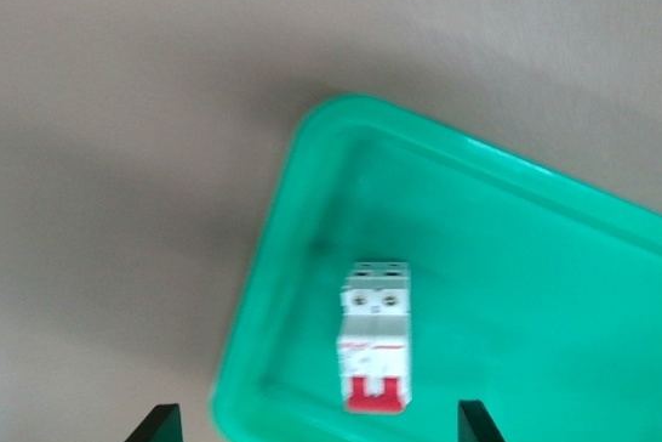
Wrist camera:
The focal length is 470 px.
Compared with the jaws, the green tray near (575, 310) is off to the right.
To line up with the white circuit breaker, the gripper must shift right.
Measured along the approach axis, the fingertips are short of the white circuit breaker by 8 cm.
